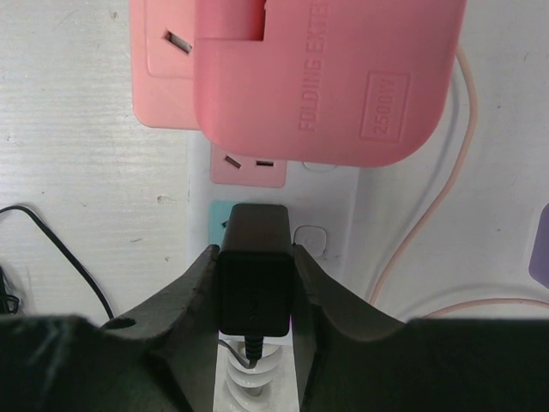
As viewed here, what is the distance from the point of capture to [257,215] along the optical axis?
0.536 feet

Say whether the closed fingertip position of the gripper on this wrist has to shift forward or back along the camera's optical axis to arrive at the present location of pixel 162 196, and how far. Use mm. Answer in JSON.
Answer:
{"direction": "forward", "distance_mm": 51}

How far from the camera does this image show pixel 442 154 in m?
0.19

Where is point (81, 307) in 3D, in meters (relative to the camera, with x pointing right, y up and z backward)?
(-0.119, -0.062, -0.223)

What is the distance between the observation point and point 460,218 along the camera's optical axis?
7.98 inches

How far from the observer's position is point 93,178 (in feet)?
0.65

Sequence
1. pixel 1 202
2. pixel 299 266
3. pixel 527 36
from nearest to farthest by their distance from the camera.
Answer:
1. pixel 299 266
2. pixel 527 36
3. pixel 1 202

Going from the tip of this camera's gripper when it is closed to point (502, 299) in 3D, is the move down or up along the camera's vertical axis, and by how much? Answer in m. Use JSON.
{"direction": "down", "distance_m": 0.037}

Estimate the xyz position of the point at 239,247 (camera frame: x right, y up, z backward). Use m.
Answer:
(-0.012, -0.014, -0.126)

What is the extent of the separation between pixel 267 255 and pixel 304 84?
2.22 inches

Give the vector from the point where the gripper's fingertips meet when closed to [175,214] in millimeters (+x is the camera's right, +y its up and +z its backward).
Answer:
(-47, 12, -54)

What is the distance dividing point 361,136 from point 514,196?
14.9cm

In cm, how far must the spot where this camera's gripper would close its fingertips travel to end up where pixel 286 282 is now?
3.0

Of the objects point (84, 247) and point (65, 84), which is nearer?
point (65, 84)

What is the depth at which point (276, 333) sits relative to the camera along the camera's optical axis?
126mm

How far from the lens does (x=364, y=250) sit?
8.21 inches

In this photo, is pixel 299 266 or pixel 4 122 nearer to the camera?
pixel 299 266

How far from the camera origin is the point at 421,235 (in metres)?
0.21

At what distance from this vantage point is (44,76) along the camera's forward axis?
181 millimetres

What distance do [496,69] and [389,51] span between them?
124 millimetres

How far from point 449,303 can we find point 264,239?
0.463ft

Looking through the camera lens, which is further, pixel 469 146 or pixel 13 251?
pixel 13 251

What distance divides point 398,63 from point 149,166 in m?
0.14

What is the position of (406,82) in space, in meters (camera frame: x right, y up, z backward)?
(0.031, 0.029, -0.089)

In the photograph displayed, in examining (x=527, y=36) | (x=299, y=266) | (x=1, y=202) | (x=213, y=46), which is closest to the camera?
(x=213, y=46)

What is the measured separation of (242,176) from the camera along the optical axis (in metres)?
0.18

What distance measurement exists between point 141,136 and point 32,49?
66 mm
